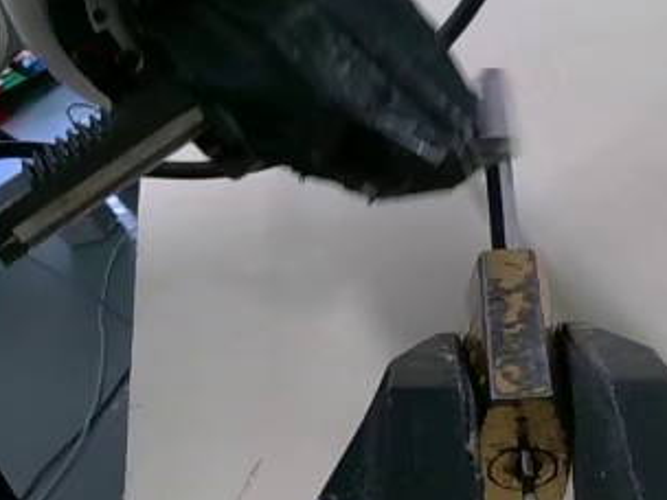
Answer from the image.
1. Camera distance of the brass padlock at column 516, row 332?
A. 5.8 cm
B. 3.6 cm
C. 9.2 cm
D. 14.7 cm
C
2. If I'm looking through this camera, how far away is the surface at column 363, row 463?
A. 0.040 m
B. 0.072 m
B
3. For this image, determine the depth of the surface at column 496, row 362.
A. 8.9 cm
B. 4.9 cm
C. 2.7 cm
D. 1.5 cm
A
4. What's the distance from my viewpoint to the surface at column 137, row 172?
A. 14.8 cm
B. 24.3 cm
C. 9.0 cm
A
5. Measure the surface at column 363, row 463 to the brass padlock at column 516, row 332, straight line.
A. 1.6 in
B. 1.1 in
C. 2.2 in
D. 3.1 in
B
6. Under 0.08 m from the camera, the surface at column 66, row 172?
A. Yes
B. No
B
